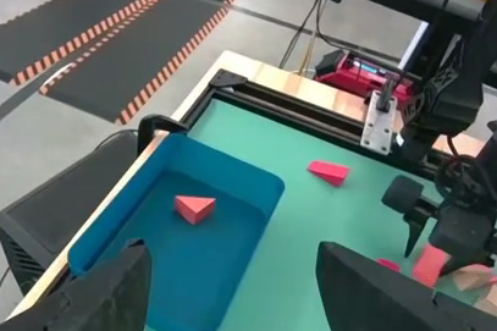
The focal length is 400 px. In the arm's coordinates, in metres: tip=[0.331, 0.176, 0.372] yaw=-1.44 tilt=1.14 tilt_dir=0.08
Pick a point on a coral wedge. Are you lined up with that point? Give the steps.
Coral wedge: pixel (195, 209)
Going straight down, the gripper lands: below the picture
Gap right in the picture ≈ 0.014 m
Gap up in the picture ≈ 0.297 m
Picture right, in the arm's axes = (cos(yaw), sin(yaw)) = (cos(-1.44), sin(-1.44)) = (0.130, -0.991)
Picture up, in the arm's axes = (-sin(yaw), cos(yaw)) = (0.991, 0.130)
Move = gap right · picture right + gap up · picture up = 0.014 · (0.130, -0.991) + 0.297 · (0.991, 0.130) = (0.296, 0.025) m
Goal = tip + move = (0.331, 0.176) + (0.296, 0.025) = (0.627, 0.201) m
Distance to move = √(0.296² + 0.025²) = 0.297 m
Lined up (within 0.02 m)? 0.297 ≥ 0.02, so no
